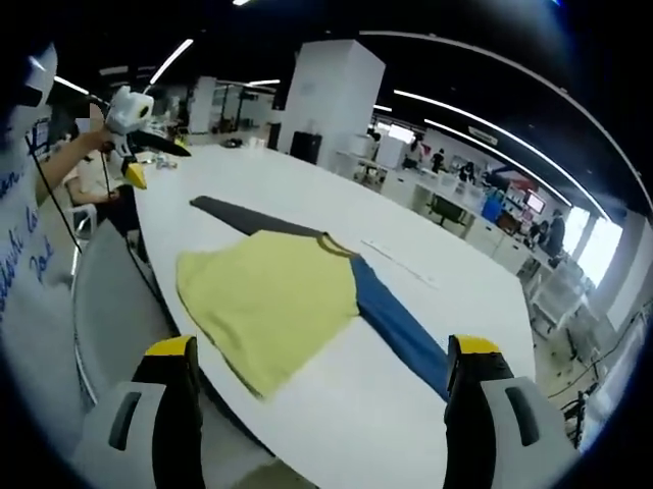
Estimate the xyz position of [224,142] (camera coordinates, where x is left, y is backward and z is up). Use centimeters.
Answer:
(82.6, -154.7, 87.7)

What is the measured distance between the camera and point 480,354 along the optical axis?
2.77 inches

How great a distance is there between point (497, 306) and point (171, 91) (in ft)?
24.48

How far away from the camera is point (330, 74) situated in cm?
239.4

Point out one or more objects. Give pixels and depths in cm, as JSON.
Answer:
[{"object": "large white oval table", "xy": [306, 194], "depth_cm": 93.0}]

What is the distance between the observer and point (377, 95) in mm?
2961

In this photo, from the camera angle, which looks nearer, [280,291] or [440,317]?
[280,291]

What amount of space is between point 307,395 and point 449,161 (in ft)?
23.64

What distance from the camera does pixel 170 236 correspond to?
464 millimetres

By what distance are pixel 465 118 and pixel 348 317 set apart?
653.2 cm

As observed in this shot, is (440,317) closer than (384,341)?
No

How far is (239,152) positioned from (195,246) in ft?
4.03

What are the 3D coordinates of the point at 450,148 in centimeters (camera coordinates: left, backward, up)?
(-400.8, -540.8, 305.5)

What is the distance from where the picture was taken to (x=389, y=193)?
2.48 m

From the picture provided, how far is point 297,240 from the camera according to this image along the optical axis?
586mm

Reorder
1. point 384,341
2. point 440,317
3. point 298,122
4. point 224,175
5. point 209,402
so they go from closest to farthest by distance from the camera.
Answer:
point 209,402, point 384,341, point 440,317, point 224,175, point 298,122

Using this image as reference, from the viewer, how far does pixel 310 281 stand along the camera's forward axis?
0.47 metres

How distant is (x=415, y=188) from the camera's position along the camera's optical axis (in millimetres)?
2312
